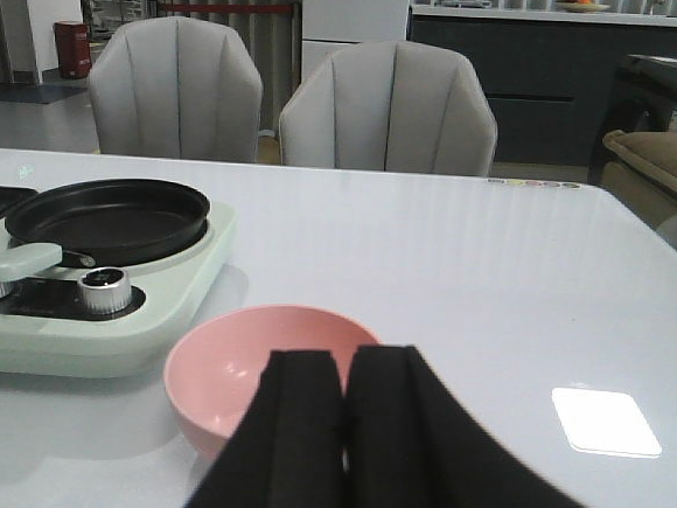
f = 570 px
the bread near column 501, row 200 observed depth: can't see any bread
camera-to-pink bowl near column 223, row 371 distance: 14.8 inches
